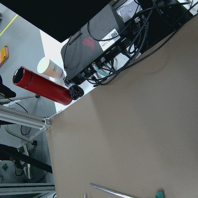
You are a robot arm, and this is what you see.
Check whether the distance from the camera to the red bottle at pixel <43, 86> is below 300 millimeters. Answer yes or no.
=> No
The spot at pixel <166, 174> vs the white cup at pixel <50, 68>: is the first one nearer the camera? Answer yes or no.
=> Yes
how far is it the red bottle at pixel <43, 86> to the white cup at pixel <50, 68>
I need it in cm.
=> 15.4 centimeters
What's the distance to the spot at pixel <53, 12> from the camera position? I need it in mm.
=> 542 millimeters
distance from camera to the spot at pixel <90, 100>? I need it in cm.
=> 59.4 centimeters
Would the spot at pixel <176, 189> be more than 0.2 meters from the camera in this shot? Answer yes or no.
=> Yes
